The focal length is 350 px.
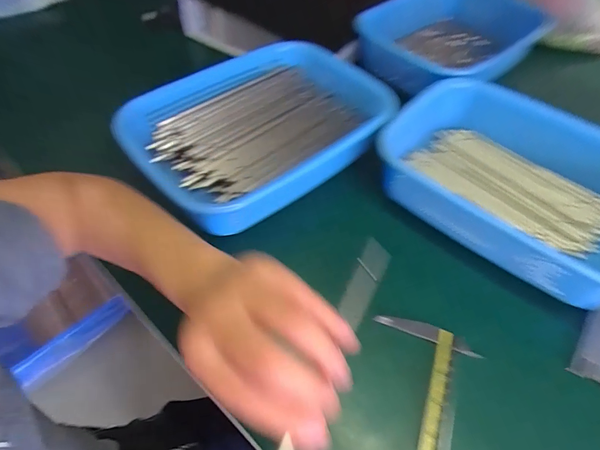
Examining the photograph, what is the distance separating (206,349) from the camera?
171 millimetres

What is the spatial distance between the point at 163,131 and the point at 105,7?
1.082 feet

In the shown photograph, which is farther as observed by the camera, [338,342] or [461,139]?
[461,139]

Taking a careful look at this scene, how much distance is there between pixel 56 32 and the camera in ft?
2.02

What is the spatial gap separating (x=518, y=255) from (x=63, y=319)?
1.09 meters

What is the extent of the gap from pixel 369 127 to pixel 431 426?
29.3 centimetres

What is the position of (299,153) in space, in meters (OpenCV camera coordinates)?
(-0.001, -0.083, 0.409)

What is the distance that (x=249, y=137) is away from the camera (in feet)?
1.41

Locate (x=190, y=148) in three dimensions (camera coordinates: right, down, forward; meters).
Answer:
(-0.124, -0.086, 0.401)

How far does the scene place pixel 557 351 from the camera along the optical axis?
1.133ft

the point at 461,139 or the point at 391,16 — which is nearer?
the point at 461,139

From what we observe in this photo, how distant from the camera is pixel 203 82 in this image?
1.377 feet

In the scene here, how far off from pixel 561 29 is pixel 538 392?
55.3cm

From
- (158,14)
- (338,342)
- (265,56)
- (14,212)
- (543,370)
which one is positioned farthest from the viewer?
(158,14)

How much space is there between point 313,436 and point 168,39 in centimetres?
61.3

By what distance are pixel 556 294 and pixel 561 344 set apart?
49mm

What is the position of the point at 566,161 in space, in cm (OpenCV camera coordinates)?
(32.6, -7.8, 43.4)

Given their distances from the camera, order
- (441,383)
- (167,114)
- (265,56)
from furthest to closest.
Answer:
(265,56) > (167,114) > (441,383)

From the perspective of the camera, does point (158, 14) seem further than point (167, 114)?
Yes

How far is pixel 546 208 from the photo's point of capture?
40.4 cm

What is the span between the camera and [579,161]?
42.4 cm

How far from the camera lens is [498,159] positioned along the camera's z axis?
44.9cm

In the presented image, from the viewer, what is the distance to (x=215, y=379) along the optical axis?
16.8 cm
